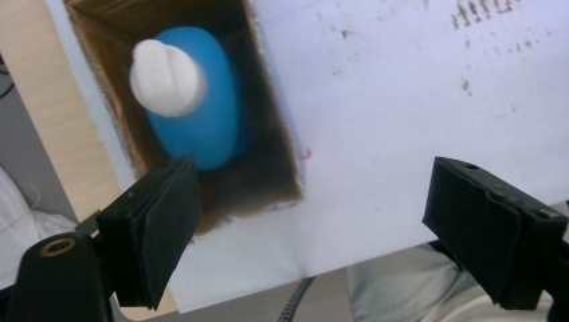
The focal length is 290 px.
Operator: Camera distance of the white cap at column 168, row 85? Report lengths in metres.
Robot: 0.13 m
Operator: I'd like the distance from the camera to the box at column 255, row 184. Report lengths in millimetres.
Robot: 186 mm
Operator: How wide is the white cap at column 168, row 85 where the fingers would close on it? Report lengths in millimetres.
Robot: 33 mm
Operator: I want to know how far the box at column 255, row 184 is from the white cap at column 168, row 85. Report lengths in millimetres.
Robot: 81 mm
